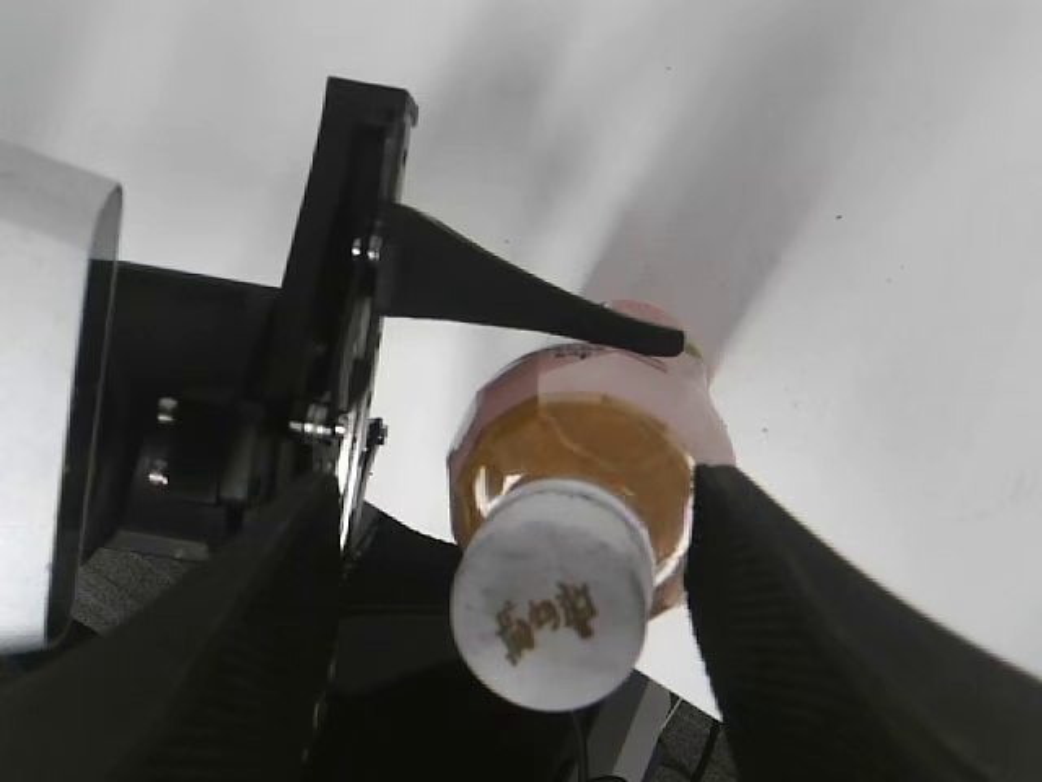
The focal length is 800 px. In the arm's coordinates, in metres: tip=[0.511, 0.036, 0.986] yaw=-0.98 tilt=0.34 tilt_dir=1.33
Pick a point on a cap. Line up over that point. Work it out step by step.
Cap: at (556, 595)
Going straight down, the gripper lands at: (517, 529)
Gap right in the picture ~ 0.006 m
Gap up in the picture ~ -0.007 m
Picture right, in the arm's axes = (cos(yaw), sin(yaw)) = (cos(-0.98), sin(-0.98)) = (0.557, -0.830)
Picture up, in the arm's axes = (-sin(yaw), cos(yaw)) = (0.830, 0.557)
Move = gap right * picture right + gap up * picture up = 0.006 * (0.557, -0.830) + (-0.007) * (0.830, 0.557) = (-0.002, -0.009) m
New position = tip + move = (0.511, 0.036) + (-0.002, -0.009) = (0.509, 0.027) m
Distance to move = sqrt((-0.002)**2 + (-0.009)**2) = 0.009 m
Lined up to begin with (within 0.02 m)? 0.009 < 0.02, so yes
